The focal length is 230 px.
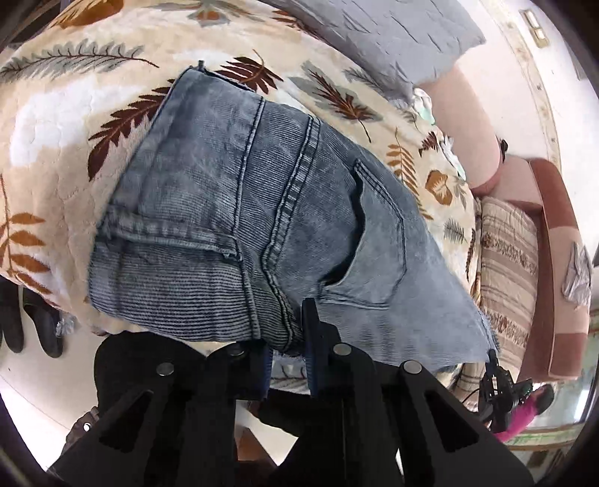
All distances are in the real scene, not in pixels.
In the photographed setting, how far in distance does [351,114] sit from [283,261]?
256 millimetres

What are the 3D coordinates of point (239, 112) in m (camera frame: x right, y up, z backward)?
(-0.039, 0.104, -0.155)

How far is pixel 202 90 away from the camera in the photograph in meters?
0.143

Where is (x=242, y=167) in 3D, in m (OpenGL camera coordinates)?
(-0.033, 0.055, -0.152)

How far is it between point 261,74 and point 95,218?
0.221 m

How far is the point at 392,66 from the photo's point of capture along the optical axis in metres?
0.291

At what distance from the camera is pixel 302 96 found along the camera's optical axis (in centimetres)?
23.6

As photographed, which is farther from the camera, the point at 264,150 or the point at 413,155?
the point at 413,155

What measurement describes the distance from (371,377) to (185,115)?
18.6 cm

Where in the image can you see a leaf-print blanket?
(75, 124)

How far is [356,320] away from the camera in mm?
202

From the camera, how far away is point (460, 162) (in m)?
0.598

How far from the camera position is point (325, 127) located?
195mm

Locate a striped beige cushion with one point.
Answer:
[509, 262]

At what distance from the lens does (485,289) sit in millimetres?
490

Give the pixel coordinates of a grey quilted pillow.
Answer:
[378,33]

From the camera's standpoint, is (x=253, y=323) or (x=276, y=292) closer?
(x=253, y=323)

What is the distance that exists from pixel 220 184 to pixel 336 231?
10.1 centimetres

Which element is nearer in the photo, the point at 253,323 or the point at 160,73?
the point at 253,323

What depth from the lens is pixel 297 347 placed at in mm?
117
